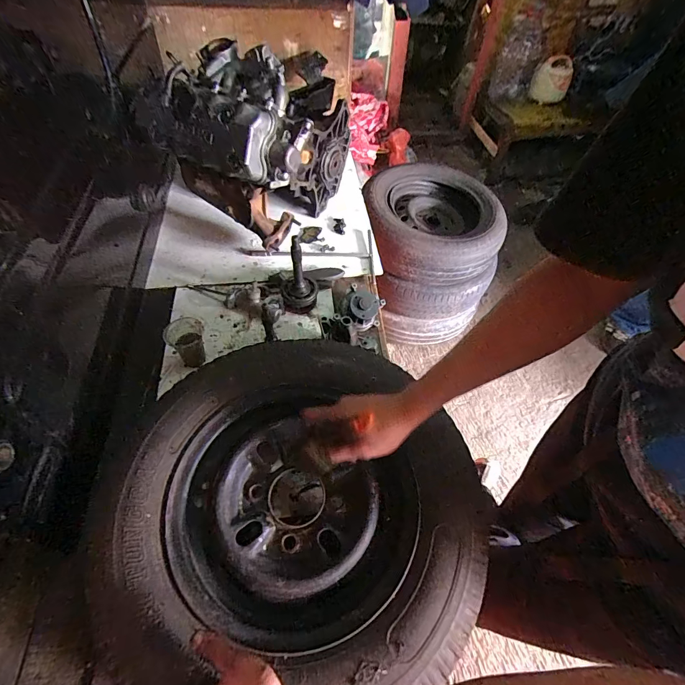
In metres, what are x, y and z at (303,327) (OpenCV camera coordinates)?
(-0.087, -0.032, 0.819)

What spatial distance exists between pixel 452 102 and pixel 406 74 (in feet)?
1.125

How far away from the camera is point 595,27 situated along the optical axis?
6.598 feet

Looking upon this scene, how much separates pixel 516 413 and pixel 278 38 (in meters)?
1.460

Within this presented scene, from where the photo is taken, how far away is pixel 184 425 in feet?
1.760

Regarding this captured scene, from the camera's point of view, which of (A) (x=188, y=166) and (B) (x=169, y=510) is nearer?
(B) (x=169, y=510)

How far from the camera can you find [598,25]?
6.608 ft

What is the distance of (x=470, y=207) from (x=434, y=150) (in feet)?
3.592

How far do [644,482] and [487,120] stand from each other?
2.305 metres

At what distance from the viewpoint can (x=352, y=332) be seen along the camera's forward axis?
0.714 m

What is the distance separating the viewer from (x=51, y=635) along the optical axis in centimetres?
50.3

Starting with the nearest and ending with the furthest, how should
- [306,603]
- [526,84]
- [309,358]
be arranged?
[306,603], [309,358], [526,84]

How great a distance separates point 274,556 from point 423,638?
195mm

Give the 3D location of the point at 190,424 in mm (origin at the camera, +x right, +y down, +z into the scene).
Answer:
(-219, 119, 539)

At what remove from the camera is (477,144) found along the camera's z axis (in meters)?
2.416

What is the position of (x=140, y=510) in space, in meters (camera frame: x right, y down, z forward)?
(-0.256, 0.213, 0.474)

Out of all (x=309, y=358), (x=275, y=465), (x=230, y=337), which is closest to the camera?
(x=275, y=465)

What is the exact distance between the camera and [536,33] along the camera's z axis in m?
1.926

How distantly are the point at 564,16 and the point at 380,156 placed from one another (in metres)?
1.164

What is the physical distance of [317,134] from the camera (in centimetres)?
86.7

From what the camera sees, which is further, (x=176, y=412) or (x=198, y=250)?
(x=198, y=250)

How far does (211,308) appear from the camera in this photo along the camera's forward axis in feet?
2.747

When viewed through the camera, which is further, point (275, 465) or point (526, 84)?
point (526, 84)
